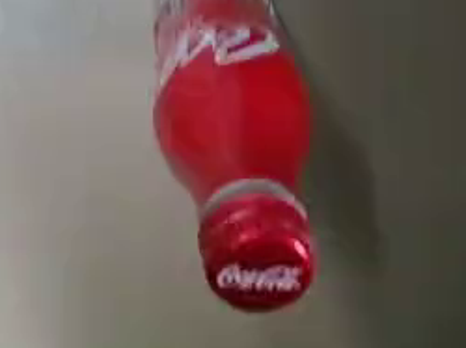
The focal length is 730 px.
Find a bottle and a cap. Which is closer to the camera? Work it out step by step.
Bottle: at (232, 103), depth ≈ 21.6 cm
Cap: at (256, 237), depth ≈ 17.5 cm
Depths: 17.5 < 21.6
Answer: cap
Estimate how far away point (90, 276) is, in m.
0.415
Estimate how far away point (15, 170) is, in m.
0.376
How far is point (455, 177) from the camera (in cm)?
38.1
